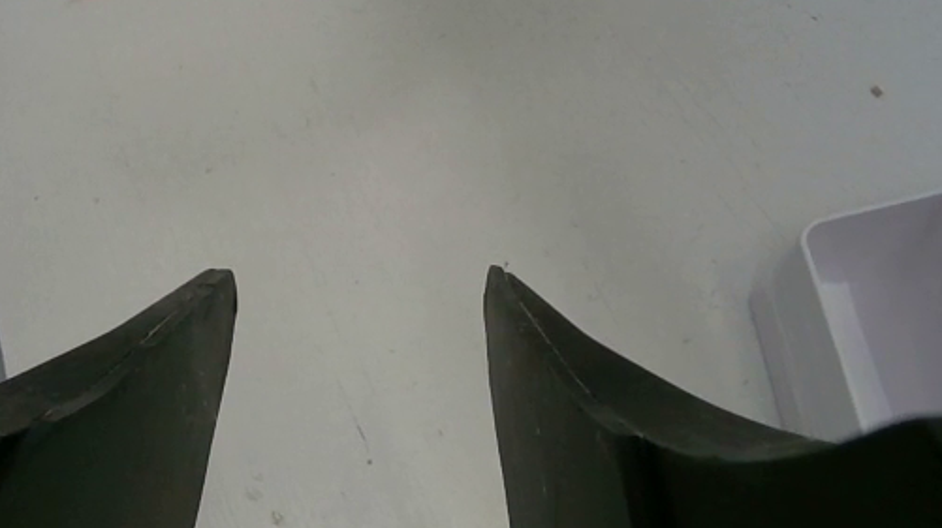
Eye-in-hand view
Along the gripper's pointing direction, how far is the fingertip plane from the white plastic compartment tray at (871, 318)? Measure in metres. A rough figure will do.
0.09 m ahead.
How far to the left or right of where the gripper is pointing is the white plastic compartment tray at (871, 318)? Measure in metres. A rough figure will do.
0.22 m to the right or so.
